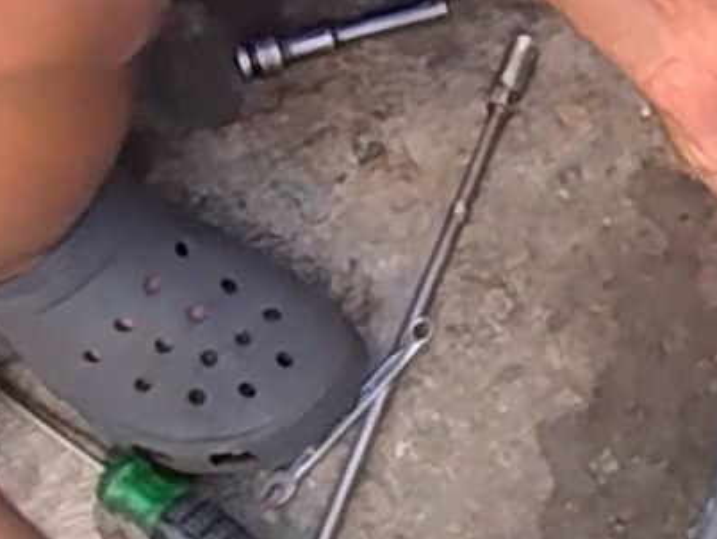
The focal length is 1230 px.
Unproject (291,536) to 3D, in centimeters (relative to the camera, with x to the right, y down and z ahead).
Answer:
(-3.3, 13.2, 60.3)

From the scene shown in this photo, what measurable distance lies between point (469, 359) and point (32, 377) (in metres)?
0.23

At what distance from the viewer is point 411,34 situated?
732mm

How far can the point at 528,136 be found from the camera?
2.293 ft

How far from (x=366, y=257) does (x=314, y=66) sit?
129 mm

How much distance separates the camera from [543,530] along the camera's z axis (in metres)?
0.60

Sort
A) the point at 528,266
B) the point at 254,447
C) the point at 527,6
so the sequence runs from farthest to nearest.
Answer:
the point at 527,6 > the point at 528,266 > the point at 254,447

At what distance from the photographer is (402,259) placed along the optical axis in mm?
664

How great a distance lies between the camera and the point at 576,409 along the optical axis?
0.62 meters

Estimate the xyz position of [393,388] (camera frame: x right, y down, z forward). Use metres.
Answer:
(0.018, 0.061, 0.635)

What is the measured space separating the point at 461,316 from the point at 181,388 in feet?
0.50

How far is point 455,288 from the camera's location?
65.6 cm

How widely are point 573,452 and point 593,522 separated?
0.122 ft

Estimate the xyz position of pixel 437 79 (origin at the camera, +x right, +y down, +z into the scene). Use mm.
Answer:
(46, -109, 716)

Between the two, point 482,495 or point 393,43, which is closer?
point 482,495

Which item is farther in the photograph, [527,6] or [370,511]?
[527,6]

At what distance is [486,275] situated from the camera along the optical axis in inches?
25.96

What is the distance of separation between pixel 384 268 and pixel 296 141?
0.314 ft

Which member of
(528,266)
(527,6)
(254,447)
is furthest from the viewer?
(527,6)

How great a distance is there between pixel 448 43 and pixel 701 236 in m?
0.19

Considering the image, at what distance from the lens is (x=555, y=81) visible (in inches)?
28.05

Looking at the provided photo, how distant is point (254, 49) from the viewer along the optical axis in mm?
715

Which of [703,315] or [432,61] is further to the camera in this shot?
[432,61]
